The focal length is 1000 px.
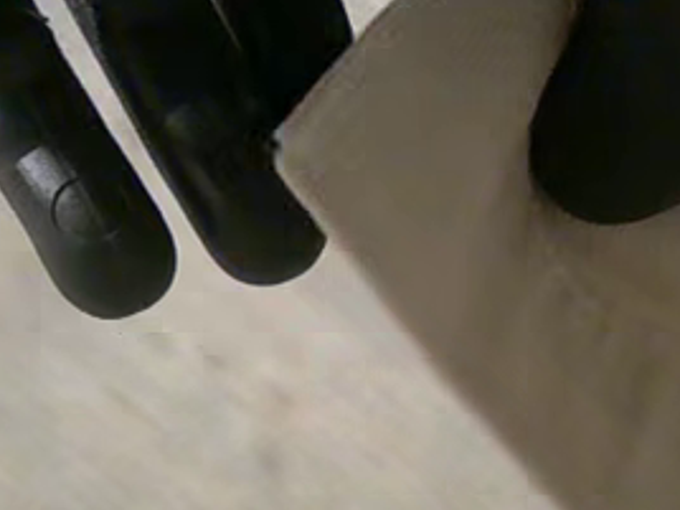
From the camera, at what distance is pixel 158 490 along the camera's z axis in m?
0.629

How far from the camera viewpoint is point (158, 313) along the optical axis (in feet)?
2.260

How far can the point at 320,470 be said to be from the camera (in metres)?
0.598

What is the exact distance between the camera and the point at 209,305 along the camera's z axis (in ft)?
2.224

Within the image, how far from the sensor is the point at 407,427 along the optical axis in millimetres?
592

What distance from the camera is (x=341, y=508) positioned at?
584 millimetres

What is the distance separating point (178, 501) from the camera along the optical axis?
62.1cm
